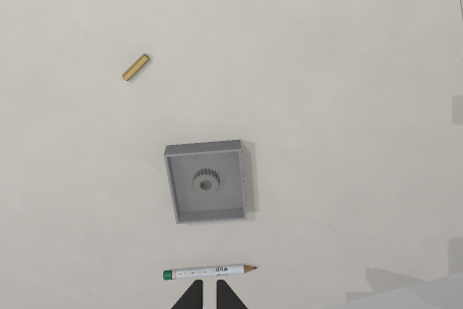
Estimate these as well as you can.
(1) In the image, to point at the driver bit, up or down for the end effector?
Solution: Up from the camera's view.
(2) Which one's closer to the fingers, the marker or the tray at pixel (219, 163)?
Solution: Go with the tray.
(3) how far to strafe and how far to raise or lower to aim at the spot at pixel (349, 118)
Solution: 15.0 cm right and 4.3 cm up, roughly.
(4) How big is the sideways gap from the hand to the driver bit, and which way?
Solution: Roughly 7.7 cm left.
(5) Straight-line distance, gripper fingertips to the gear?
Solution: The gap is 30.8 cm.
